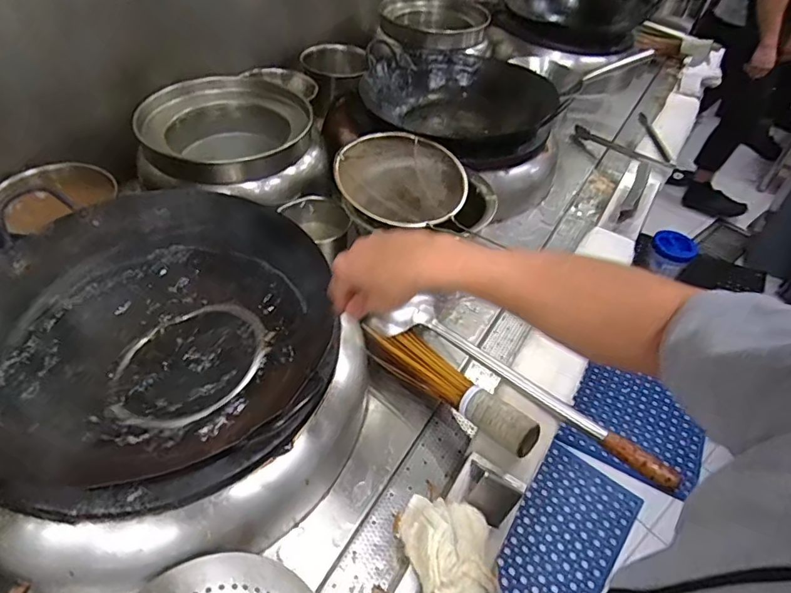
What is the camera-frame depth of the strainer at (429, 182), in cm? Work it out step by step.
Edge pixels: (333, 178), (494, 193)
Real size across the line of sight: about 29.6 cm
Size in the image = sqrt((494 - 333)^2 + (193 - 178)^2) = 162 px
Focal length: about 500 px
Distance = focal length * real size / size in the image = 500 * 29.6 / 162 = 91.4 cm
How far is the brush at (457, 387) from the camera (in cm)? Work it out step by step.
Edge pixels: (362, 324), (531, 450)
Real size across the line of sight: about 29.5 cm
Size in the image = sqrt((531 - 362)^2 + (450 - 324)^2) = 211 px
Distance = focal length * real size / size in the image = 500 * 29.5 / 211 = 69.9 cm
